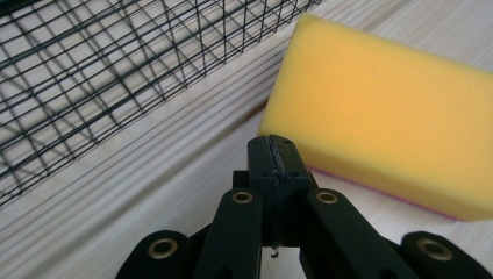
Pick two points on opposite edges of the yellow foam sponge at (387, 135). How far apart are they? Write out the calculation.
Actual span ≈ 7.2 cm
Edge pixels: (371, 187), (415, 49)
Apparent span = √((415 - 371)² + (187 - 49)²) = 145 px
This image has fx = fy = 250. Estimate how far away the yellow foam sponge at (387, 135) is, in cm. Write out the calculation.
Distance from the camera = focal length · actual span / apparent span = 250 · 7.2 / 145 = 12.4 cm
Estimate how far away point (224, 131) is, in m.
0.136
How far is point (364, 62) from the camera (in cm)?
12.1
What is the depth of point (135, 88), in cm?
14.1
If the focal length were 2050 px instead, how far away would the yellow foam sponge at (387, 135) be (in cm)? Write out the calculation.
Distance from the camera = focal length · actual span / apparent span = 2050 · 7.2 / 145 = 101.8 cm
